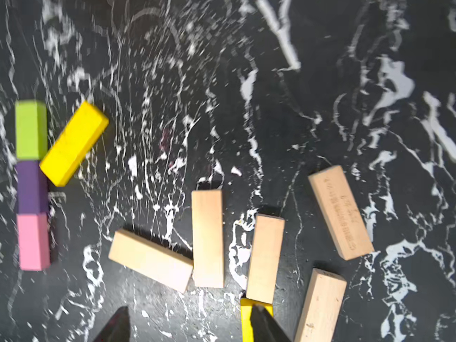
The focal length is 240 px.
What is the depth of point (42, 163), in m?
0.270
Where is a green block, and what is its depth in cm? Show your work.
Location: (30, 109)
Edge pixels: (15, 130), (46, 129)
Size in pixels = √((46 − 15)² + (130 − 129)²) = 31 px
Actual size ≈ 3.4 cm
Depth = focal length × actual size / size in pixels = 240 × 3.4 / 31 = 26.3 cm
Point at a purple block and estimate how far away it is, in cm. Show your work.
Location: (32, 181)
Edge pixels: (17, 187), (47, 186)
Size in pixels = √((47 − 17)² + (187 − 186)²) = 30 px
Actual size ≈ 3.4 cm
Depth = focal length × actual size / size in pixels = 240 × 3.4 / 30 = 27.2 cm
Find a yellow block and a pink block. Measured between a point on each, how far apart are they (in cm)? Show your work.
Yellow block: at (88, 123), depth ≈ 25.6 cm
Pink block: at (32, 224), depth ≈ 27.4 cm
Offset in the image plane ≈ 12.8 cm
Depth offset = 27.4 − 25.6 = 1.8 cm
Distance = √(offset in the image plane² + depth offset²) = √(12.8² + 1.8²) = 12.9 cm
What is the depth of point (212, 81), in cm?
24.2
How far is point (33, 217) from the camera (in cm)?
27.3
